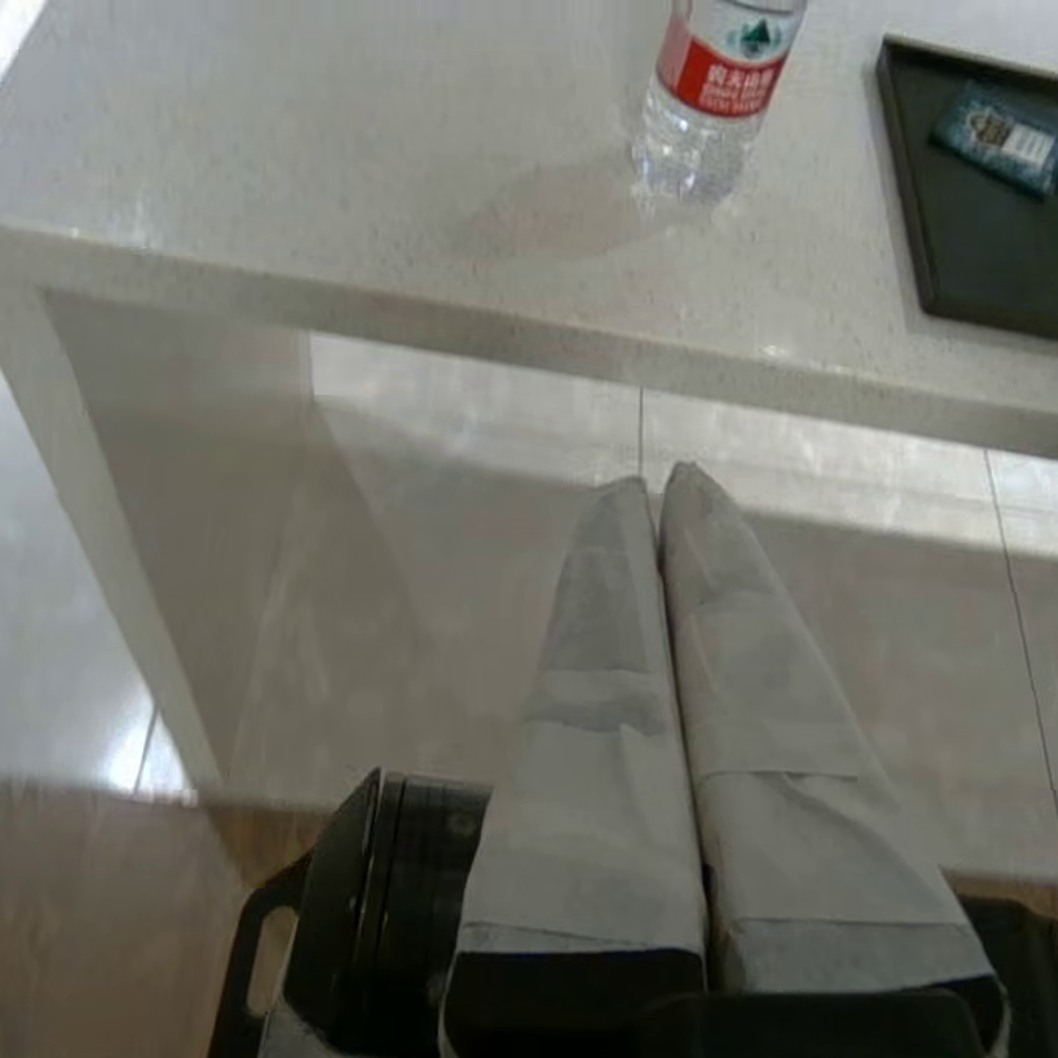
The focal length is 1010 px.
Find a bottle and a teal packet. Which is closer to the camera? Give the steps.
Bottle: at (728, 90), depth ~ 51.0 cm
Teal packet: at (997, 136), depth ~ 66.1 cm
Comparison: 51.0 < 66.1
Closer to the camera: bottle
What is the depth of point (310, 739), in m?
1.35
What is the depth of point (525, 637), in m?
1.47
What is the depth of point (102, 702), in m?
1.29
